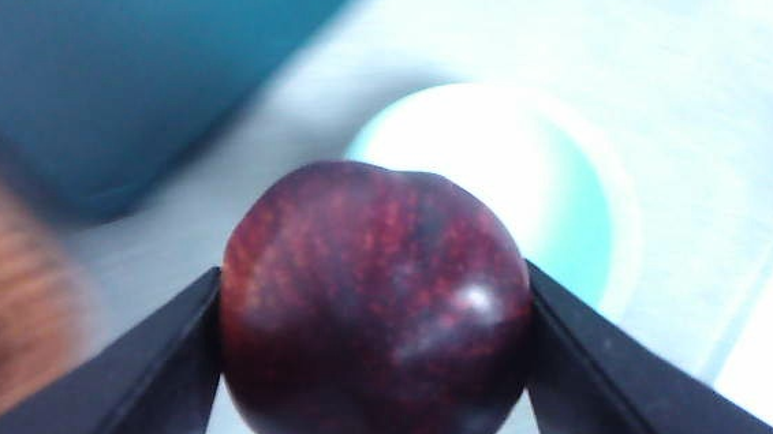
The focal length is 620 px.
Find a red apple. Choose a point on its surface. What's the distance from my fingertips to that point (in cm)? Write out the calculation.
Where the fingertips would meet: at (378, 280), depth ≈ 12.3 cm
Red apple: at (377, 287), depth ≈ 9.3 cm
Forward = object depth − fingertip depth = 9.3 − 12.3 = -3.0 cm
Right of the fingertips ≈ 0.0 cm
Down from the fingertips ≈ -0.6 cm
Total distance = √(forward² + right² + down²) = √((-3.0)² + 0.0² + (-0.6)²) = 3.1 cm
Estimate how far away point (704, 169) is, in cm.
33.5
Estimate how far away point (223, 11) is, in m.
0.32
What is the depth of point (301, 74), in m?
0.32
